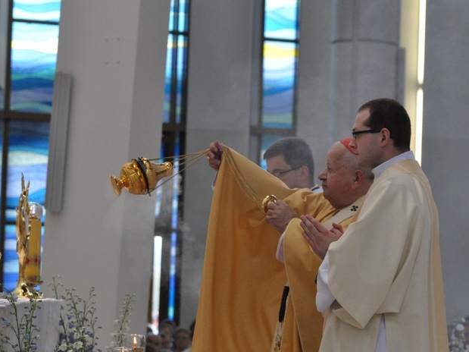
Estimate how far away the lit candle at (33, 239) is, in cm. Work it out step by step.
Endpoints: (35, 202), (32, 286)
True span ≈ 39.4 cm
Apparent span = √((35 − 32)² + (286 − 202)²) = 84 px
Focal length ≈ 1300 px
Depth = focal length × true span ÷ apparent span = 1300 × 39.4 ÷ 84 = 609.8 cm
